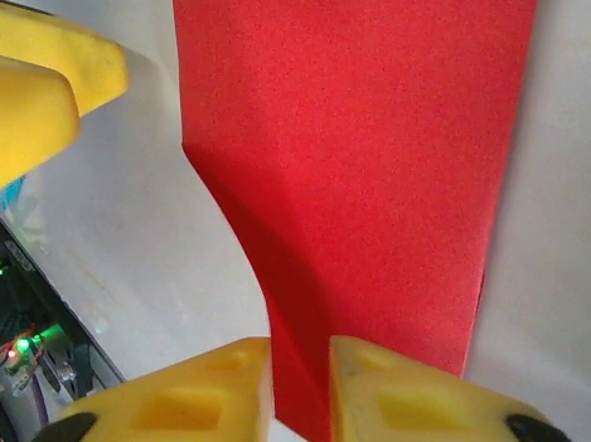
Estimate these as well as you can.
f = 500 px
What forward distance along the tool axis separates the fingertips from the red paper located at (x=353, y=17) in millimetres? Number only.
39
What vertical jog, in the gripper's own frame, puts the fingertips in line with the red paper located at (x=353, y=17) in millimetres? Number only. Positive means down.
-57
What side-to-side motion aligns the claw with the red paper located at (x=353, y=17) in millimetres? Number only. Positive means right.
11
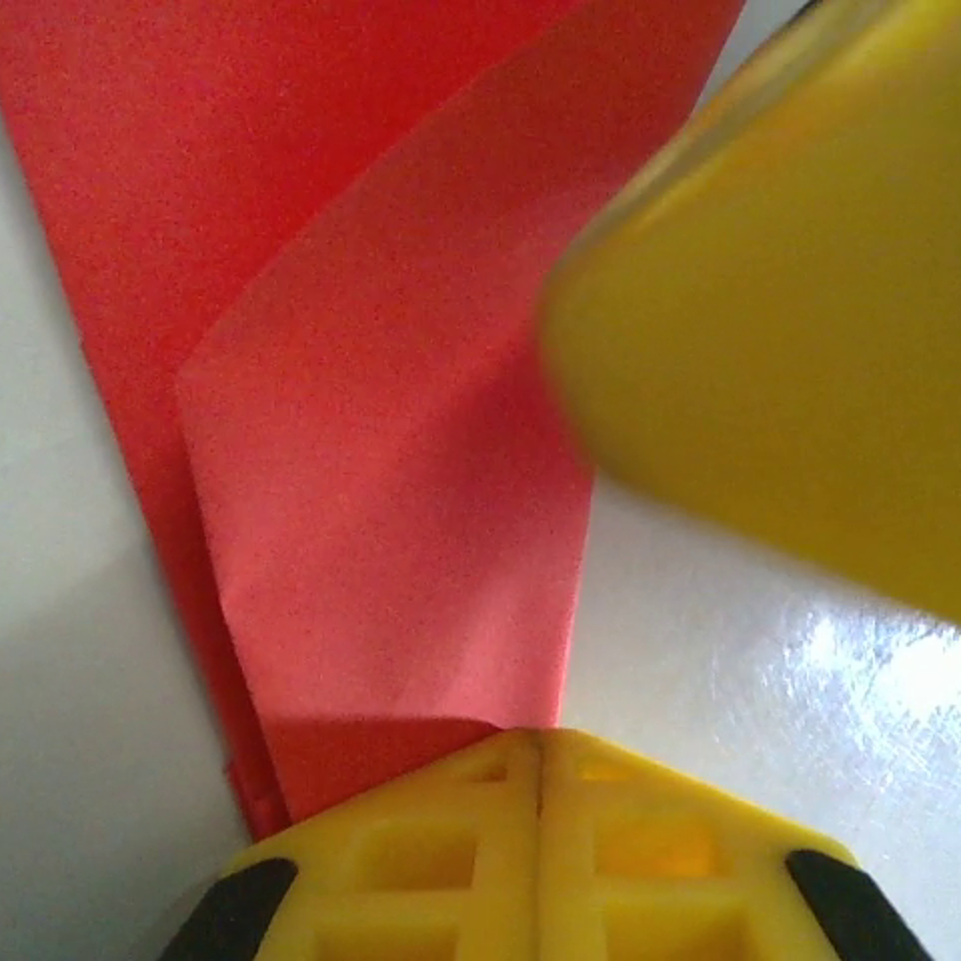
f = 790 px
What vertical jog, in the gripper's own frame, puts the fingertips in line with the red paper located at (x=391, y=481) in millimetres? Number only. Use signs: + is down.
-37
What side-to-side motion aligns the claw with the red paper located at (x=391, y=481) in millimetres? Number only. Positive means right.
-15
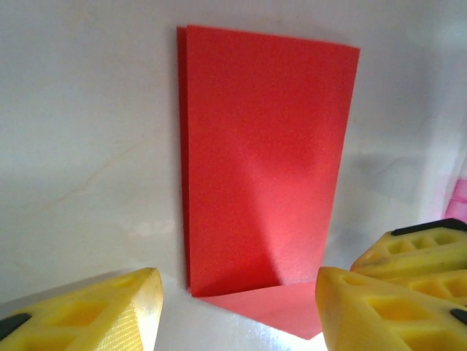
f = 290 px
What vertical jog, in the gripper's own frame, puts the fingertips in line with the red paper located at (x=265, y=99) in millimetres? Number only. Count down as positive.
-50
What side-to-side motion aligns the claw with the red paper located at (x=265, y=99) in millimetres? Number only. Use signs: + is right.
11
